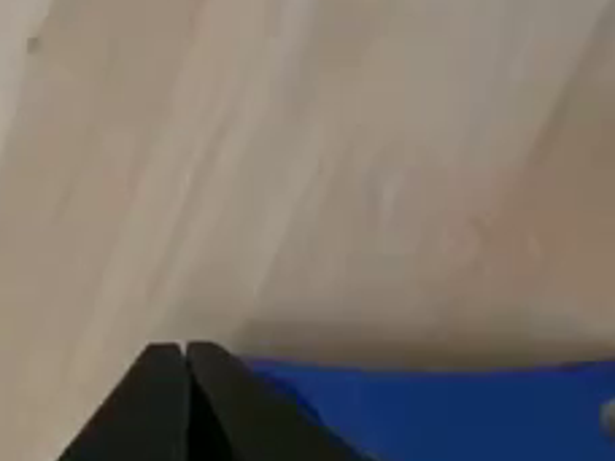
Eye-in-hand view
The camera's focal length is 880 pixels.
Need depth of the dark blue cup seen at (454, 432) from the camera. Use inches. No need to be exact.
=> Approximately 9 inches
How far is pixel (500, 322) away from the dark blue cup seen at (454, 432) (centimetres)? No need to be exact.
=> Approximately 3 centimetres
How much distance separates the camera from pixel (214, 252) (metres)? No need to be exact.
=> Approximately 0.25 metres
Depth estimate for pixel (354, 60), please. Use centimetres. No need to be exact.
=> Approximately 23 centimetres
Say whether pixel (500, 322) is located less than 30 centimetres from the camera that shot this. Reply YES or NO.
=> YES
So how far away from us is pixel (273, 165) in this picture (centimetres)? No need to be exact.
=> Approximately 24 centimetres
